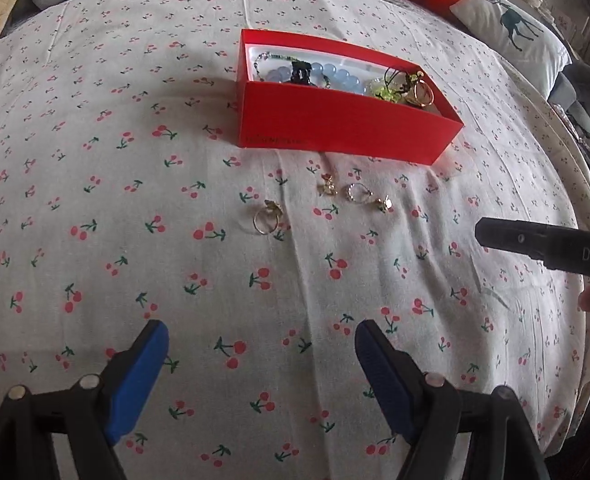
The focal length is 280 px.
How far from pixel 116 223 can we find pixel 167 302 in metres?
0.06

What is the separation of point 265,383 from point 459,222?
0.641 feet

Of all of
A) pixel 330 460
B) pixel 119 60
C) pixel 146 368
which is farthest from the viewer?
pixel 119 60

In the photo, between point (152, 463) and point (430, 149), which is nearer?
point (152, 463)

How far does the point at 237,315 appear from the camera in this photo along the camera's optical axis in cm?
13.6

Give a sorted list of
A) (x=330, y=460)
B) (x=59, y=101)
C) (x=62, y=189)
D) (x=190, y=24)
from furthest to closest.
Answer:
(x=190, y=24) > (x=59, y=101) > (x=62, y=189) > (x=330, y=460)

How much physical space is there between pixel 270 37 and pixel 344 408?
0.27 metres

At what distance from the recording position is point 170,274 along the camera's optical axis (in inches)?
5.44

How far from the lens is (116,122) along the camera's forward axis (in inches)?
6.64

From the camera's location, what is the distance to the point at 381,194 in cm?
19.9

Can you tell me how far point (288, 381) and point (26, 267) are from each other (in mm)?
173

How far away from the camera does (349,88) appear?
19.2 centimetres

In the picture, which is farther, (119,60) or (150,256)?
(119,60)

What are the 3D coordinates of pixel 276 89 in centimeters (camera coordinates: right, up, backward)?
(-0.8, 9.0, -14.9)

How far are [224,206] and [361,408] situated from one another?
139 millimetres

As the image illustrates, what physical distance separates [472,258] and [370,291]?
0.339 feet

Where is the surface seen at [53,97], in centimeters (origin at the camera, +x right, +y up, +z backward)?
(-24.0, 15.3, -17.6)

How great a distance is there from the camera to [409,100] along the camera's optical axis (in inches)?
8.11

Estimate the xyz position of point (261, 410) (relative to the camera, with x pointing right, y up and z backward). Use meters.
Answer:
(-0.014, -0.081, -0.115)

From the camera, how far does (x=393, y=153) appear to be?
0.708 feet

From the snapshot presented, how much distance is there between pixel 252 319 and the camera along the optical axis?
0.14 meters

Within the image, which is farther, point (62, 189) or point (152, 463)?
point (62, 189)

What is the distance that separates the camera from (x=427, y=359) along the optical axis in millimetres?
142
